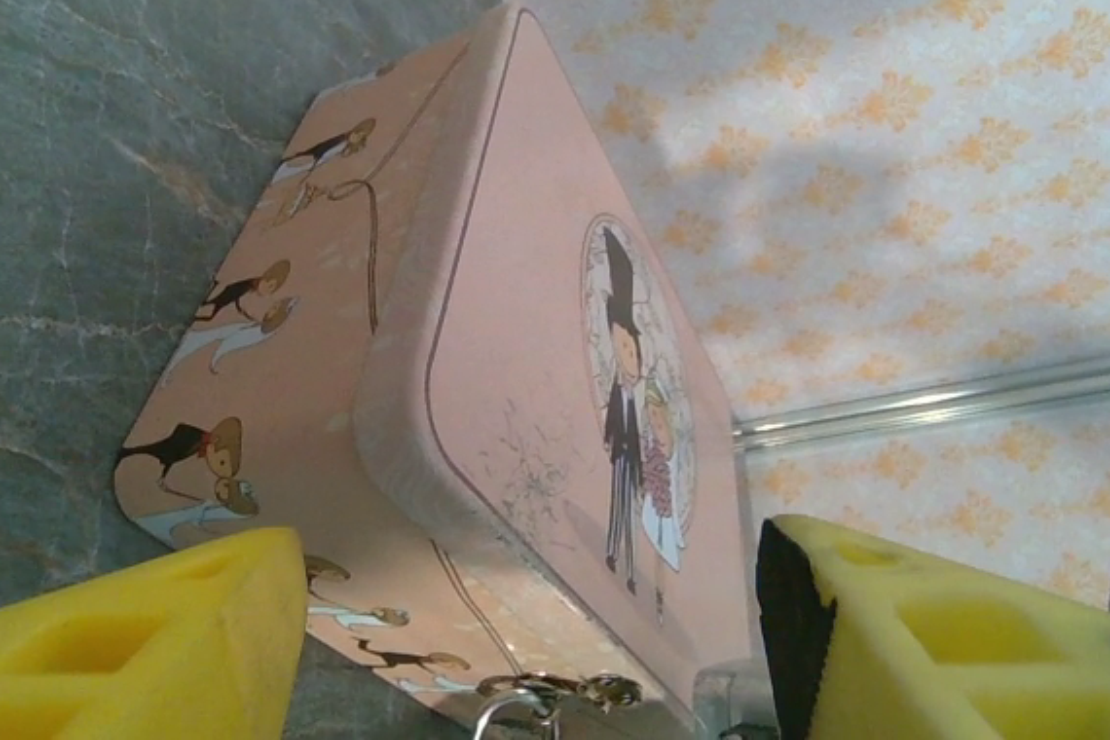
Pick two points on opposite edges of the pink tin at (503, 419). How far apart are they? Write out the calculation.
True size ≈ 18.3 cm
Opposite edges: (359, 660), (630, 210)
Apparent size = sqrt((630 - 359)^2 + (660 - 210)^2) = 525 px
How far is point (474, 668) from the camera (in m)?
0.213
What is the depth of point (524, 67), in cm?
23.3
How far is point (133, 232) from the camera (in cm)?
19.4
